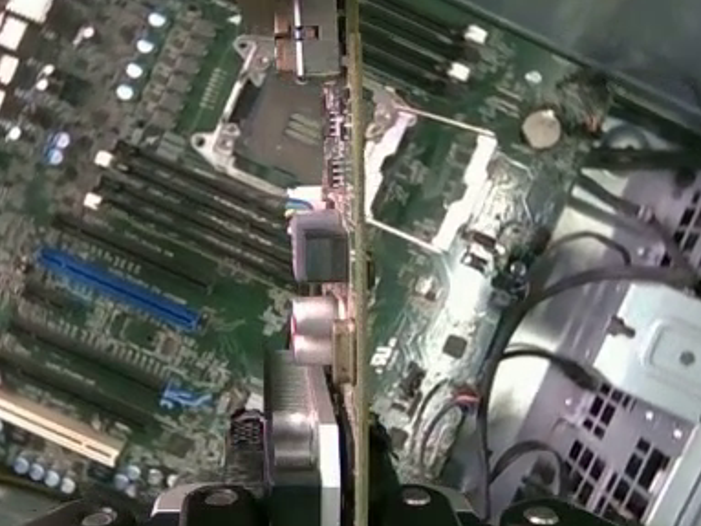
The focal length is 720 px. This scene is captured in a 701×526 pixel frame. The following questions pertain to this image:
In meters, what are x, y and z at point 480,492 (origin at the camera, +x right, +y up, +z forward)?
(0.067, -0.120, 0.395)

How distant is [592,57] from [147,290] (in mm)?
258

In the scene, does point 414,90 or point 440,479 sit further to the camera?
point 440,479

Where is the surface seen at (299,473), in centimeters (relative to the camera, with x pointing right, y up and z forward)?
(-0.8, -3.2, 11.1)

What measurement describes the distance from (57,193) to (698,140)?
13.63 inches

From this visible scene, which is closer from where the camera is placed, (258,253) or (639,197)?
(258,253)

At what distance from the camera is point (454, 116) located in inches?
15.05

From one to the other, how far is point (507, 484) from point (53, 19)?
0.342 metres

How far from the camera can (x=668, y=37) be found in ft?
1.002

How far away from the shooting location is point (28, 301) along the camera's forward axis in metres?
0.370

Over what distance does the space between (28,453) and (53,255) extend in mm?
110

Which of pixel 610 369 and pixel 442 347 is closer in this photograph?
pixel 610 369

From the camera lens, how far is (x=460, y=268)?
1.283ft

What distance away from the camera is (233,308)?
1.252ft

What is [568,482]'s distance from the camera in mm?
400

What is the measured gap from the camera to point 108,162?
34.9 cm

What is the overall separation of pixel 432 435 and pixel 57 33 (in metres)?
0.292

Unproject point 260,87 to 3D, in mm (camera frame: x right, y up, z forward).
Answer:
(-47, 91, 369)

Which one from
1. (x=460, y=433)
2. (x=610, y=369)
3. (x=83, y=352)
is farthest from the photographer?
(x=460, y=433)

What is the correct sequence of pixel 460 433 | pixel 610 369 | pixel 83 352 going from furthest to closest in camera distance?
pixel 460 433 → pixel 83 352 → pixel 610 369

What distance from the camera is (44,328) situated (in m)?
0.373

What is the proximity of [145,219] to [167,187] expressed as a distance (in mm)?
20

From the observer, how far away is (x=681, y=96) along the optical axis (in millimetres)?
375
